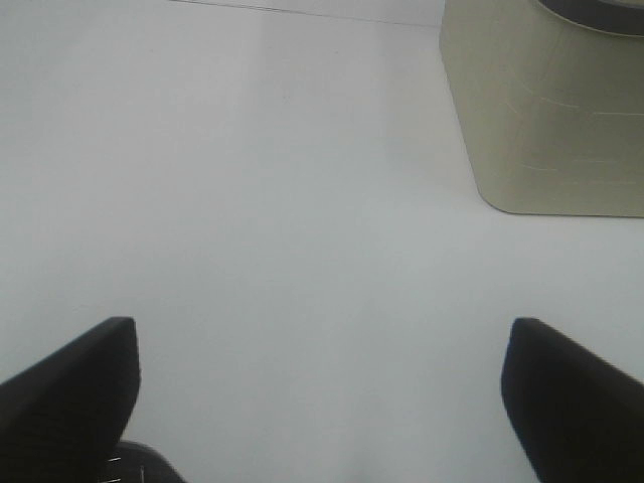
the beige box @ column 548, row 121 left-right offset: 7 inches to the right.
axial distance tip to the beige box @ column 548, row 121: 11 inches.
